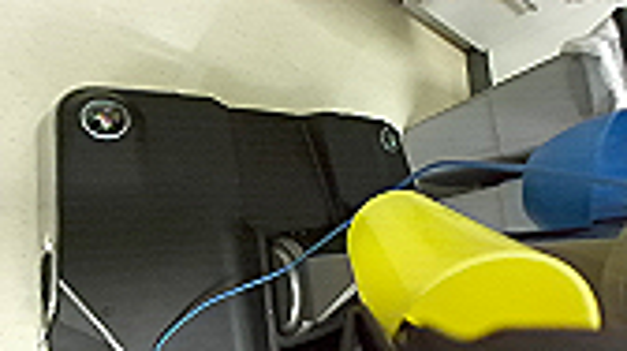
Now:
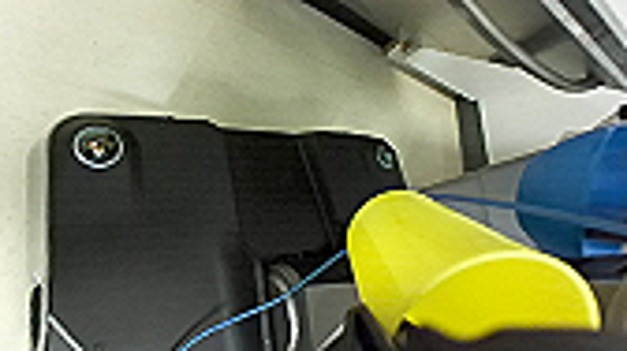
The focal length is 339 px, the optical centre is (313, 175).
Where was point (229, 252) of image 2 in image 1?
[233, 225]
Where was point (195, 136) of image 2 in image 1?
[201, 113]
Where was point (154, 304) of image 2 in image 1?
[160, 273]
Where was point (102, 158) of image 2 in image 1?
[109, 131]
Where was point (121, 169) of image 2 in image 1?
[127, 142]
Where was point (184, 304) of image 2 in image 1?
[189, 274]
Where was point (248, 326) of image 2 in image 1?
[251, 297]
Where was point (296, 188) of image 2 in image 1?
[300, 167]
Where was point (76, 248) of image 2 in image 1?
[84, 217]
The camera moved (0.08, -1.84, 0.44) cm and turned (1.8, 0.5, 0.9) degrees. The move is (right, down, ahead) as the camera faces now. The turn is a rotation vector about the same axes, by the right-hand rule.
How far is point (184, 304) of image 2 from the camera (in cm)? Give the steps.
In image 1: (189, 274)
Lens distortion: small
Without the rotation = (189, 274) rotated by (-1.8, -0.5, -0.9) degrees = (186, 288)
Parallax in y = 288 - 304 = -16 px
Pixels from centre = 288 - 175 = 113 px
Depth = (focal length * move down - pixels from centre * move ahead) / parallax = (339 * (-1.84) - 113 * 0.44) / (-16) = (-623.76 - 49.72) / (-16) = -673.48 / (-16) = 42.1 cm
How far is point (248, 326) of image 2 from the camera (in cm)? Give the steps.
In image 1: (251, 297)
Lens distortion: small
Without the rotation = (251, 297) rotated by (-1.8, -0.5, -0.9) degrees = (249, 310)
Parallax in y = 310 - 326 = -16 px
Pixels from centre = 310 - 175 = 135 px
Depth = (focal length * move down - pixels from centre * move ahead) / parallax = (339 * (-1.84) - 135 * 0.44) / (-16) = (-623.76 - 59.4) / (-16) = -683.16 / (-16) = 42.7 cm
